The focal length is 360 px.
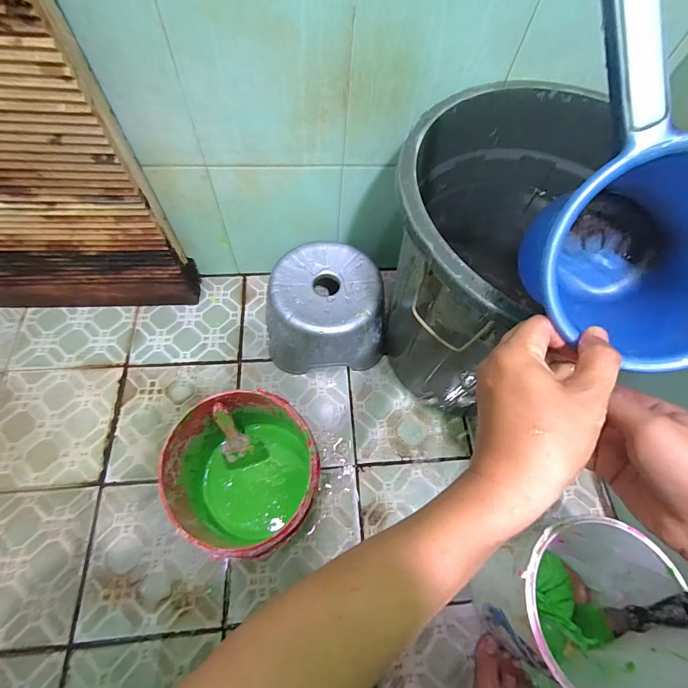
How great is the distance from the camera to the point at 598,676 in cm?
44.8

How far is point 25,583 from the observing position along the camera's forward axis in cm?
52.3

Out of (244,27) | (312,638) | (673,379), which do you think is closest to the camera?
(312,638)

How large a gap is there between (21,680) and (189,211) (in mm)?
696

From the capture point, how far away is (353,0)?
0.39m

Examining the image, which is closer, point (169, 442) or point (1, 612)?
point (169, 442)

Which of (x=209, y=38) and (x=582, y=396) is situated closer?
(x=582, y=396)

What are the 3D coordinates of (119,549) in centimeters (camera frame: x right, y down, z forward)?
(-33.7, 30.8, 54.5)

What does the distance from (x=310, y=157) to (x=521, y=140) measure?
0.30 meters

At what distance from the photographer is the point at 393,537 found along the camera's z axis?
0.22 metres

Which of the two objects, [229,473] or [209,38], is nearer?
[209,38]

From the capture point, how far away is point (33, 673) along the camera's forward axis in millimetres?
482

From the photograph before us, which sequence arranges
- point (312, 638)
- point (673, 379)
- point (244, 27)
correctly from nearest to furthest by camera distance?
point (312, 638), point (244, 27), point (673, 379)

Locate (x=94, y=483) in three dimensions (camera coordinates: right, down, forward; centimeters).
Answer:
(-40.1, 22.4, 58.2)

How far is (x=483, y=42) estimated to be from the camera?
1.403ft

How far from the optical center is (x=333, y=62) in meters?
0.43

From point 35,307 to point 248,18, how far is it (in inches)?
25.78

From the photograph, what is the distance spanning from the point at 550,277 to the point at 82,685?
0.73 m

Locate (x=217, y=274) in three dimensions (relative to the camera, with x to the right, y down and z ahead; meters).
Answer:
(-0.262, -0.145, 0.752)

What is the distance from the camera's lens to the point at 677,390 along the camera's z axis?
47.2 cm

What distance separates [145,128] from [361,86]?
289mm

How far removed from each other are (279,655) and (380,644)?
0.06 meters

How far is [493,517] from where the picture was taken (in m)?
0.20
